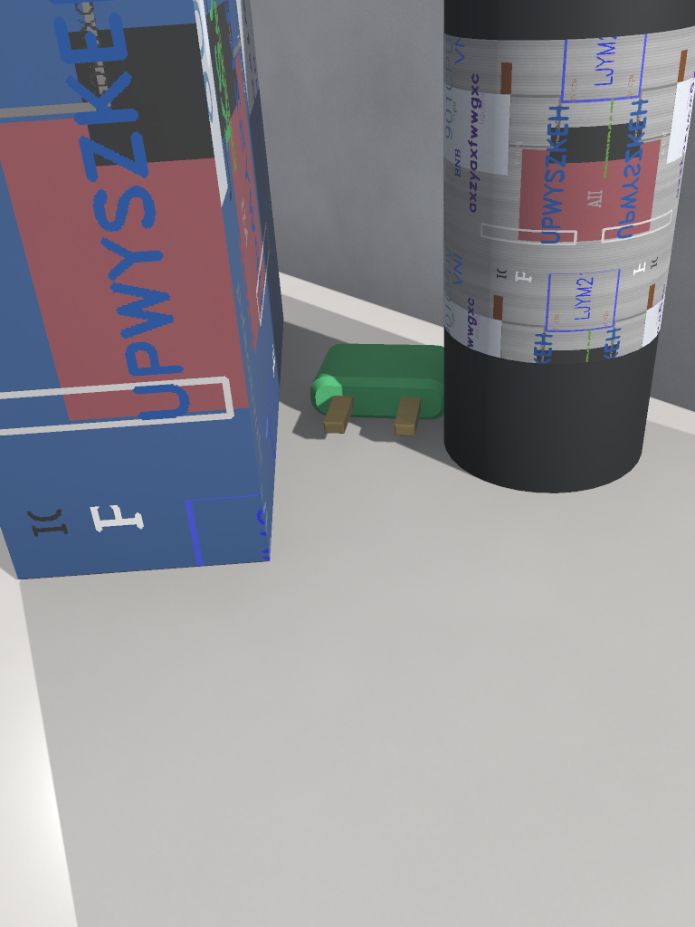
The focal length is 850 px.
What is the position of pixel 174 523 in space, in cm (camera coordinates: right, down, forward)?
(-4.3, 1.5, 21.2)

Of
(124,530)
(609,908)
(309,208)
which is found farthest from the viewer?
(309,208)

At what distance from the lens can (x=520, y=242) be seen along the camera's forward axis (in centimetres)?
20.4

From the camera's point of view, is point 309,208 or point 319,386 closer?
point 319,386

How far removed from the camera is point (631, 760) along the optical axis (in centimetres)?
16.2

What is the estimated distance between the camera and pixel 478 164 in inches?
7.97

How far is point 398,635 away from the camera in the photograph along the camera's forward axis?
0.194 meters

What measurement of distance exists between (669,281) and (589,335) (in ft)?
0.215

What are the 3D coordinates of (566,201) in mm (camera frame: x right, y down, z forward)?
(51, -60, 196)

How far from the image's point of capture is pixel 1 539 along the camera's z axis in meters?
0.236

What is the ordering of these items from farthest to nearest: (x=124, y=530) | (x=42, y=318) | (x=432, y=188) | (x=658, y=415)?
(x=432, y=188) > (x=658, y=415) > (x=124, y=530) > (x=42, y=318)

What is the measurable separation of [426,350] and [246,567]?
0.109 m

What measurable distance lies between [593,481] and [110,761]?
14.5cm

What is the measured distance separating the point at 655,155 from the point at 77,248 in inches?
5.14

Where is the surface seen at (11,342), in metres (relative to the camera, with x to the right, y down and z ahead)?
(-0.073, -0.026, 0.185)

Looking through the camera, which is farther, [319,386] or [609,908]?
[319,386]

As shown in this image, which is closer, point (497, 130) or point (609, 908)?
point (609, 908)

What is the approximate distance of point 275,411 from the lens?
0.902ft

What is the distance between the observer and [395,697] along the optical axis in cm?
17.9

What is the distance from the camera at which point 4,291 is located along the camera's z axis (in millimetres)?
179

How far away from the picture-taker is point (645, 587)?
0.666 feet

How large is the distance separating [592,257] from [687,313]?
0.074 m

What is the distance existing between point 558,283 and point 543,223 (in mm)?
15
